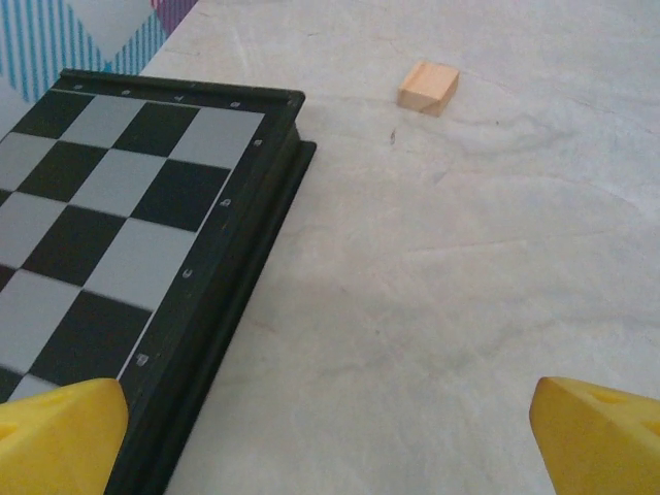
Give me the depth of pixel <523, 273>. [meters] Pixel <523, 273> sits about 0.196 m away.
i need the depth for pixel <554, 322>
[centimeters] Around 18.2 cm.
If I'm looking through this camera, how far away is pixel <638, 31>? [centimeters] Maybe 27.0 cm.
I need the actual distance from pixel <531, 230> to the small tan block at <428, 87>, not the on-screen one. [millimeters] About 112 mm, straight-line.
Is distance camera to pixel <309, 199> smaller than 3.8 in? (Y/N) N
